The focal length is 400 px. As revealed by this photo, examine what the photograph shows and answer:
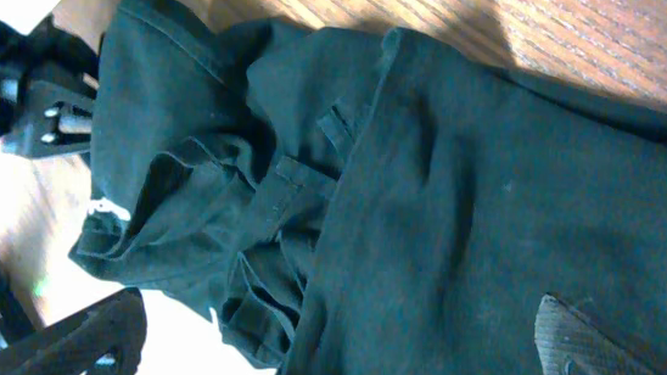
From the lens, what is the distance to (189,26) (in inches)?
9.02

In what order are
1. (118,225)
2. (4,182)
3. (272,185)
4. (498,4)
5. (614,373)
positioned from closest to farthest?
(614,373)
(498,4)
(272,185)
(118,225)
(4,182)

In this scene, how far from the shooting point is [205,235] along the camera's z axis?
9.78 inches

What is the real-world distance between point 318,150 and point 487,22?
109 mm

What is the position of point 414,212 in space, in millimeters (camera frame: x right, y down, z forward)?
(41, 12, 199)

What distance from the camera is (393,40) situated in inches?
7.86

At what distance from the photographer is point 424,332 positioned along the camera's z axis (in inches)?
7.86

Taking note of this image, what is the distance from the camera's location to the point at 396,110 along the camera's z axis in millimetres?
197

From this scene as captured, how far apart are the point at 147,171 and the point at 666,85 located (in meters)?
0.26

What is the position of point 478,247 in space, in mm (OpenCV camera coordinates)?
(72, 30, 195)

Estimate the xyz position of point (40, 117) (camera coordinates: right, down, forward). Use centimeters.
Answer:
(-18.0, -4.3, 24.2)

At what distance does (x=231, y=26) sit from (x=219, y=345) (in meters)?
0.23

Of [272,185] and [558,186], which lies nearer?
[558,186]

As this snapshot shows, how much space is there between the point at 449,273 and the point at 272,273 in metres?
0.09

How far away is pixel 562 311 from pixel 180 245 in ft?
0.74

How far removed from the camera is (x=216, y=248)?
0.821 ft

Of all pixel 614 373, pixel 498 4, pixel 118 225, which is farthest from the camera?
pixel 118 225

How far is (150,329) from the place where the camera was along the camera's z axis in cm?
34.3

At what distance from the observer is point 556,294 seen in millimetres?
183

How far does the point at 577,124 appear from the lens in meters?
0.18

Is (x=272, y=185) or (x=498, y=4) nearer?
(x=498, y=4)

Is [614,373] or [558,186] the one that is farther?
[558,186]

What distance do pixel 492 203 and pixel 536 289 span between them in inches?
1.77
